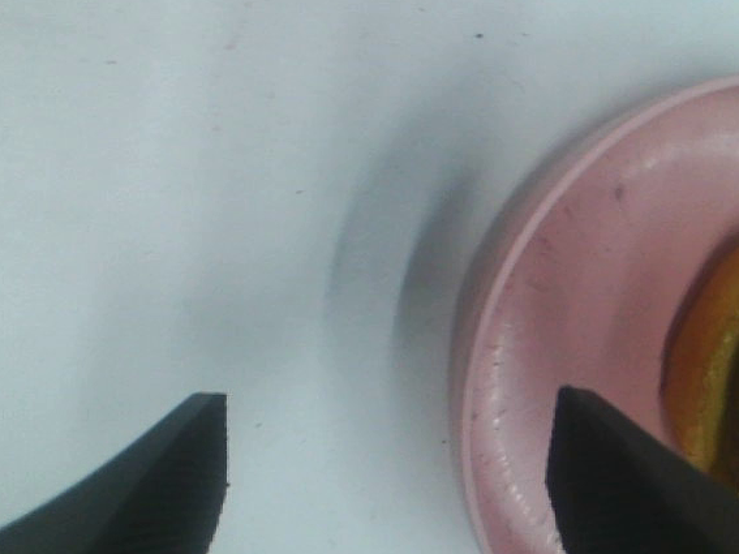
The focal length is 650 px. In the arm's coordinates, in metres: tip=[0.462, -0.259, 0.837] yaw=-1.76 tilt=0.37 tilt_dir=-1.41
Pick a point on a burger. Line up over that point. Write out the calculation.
Burger: at (735, 353)
Spot straight below the gripper: (293, 315)
Offset right in the image ≈ 0.129 m
Offset up in the image ≈ -0.014 m
Image right, in the arm's axes = (cos(yaw), sin(yaw)) = (cos(-1.76), sin(-1.76)) = (-0.188, -0.982)
Image up, in the arm's axes = (-sin(yaw), cos(yaw)) = (0.982, -0.188)
Move = offset right × image right + offset up × image up = 0.129 × (-0.188, -0.982) + (-0.014) × (0.982, -0.188) = (-0.038, -0.124) m
Goal = tip + move = (0.462, -0.259) + (-0.038, -0.124) = (0.424, -0.383) m
Length of the move = √((-0.038)² + (-0.124)²) = 0.130 m
Lined up before moving (within 0.02 m)? 0.130 ≥ 0.02, so no
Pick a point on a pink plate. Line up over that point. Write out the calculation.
Pink plate: at (591, 262)
Spot straight below the gripper: (293, 315)
Offset right in the image ≈ 0.098 m
Offset up in the image ≈ 0.011 m
Image right, in the arm's axes = (cos(yaw), sin(yaw)) = (cos(-1.76), sin(-1.76)) = (-0.188, -0.982)
Image up, in the arm's axes = (-sin(yaw), cos(yaw)) = (0.982, -0.188)
Move = offset right × image right + offset up × image up = 0.098 × (-0.188, -0.982) + 0.011 × (0.982, -0.188) = (-0.008, -0.098) m
Goal = tip + move = (0.462, -0.259) + (-0.008, -0.098) = (0.454, -0.357) m
Length of the move = √((-0.008)² + (-0.098)²) = 0.098 m
Lined up before moving (within 0.02 m)? 0.098 ≥ 0.02, so no
